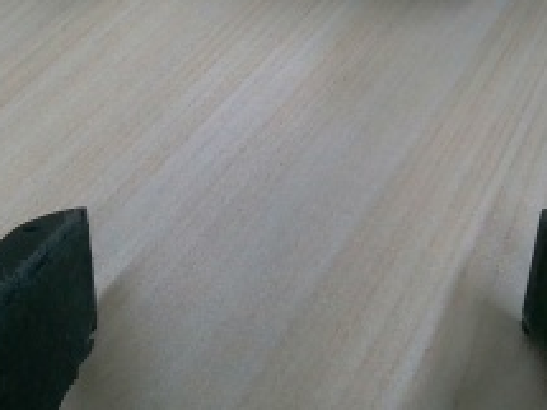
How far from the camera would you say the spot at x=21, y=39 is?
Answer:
0.135 m.
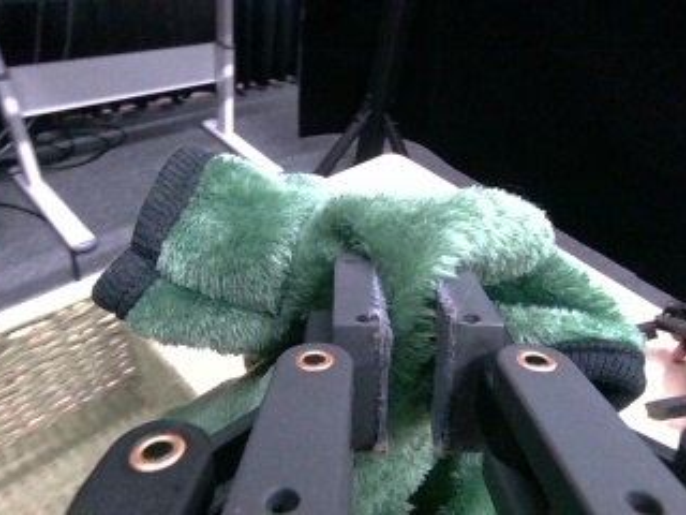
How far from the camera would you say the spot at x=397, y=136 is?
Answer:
1.785 m.
